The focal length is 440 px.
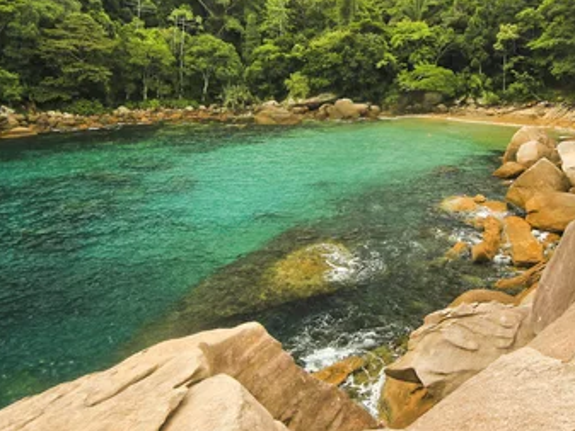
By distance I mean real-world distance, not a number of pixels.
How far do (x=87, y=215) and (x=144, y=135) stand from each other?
18121mm

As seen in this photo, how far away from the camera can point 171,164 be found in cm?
2342

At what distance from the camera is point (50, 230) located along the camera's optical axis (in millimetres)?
14920

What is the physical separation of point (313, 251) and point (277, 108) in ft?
104

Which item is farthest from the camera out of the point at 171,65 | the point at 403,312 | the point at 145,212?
the point at 171,65

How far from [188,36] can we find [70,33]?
1287 centimetres

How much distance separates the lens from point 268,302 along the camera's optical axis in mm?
9771

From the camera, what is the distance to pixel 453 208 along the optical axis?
13878 millimetres

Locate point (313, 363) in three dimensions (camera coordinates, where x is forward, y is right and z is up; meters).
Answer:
(7.86, 0.51, -2.45)

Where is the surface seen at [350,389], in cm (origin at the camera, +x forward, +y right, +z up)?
(716, 104, -265)

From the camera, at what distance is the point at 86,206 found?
56.1ft

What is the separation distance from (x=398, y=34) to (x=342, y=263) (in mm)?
38841

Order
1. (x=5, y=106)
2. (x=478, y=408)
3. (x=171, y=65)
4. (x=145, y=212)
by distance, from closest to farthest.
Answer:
(x=478, y=408) → (x=145, y=212) → (x=5, y=106) → (x=171, y=65)

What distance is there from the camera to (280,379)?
517 cm

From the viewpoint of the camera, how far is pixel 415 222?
43.1 ft

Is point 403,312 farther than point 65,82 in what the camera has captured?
No

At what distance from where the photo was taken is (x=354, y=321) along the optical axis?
8.83 m

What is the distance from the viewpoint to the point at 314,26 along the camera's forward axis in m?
51.7

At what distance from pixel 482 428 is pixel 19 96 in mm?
42725

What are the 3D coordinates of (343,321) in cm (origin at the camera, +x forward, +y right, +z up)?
(888, 117, -202)

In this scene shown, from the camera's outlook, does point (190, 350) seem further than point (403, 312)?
No

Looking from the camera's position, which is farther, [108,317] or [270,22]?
[270,22]

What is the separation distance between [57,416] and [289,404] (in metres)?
2.09
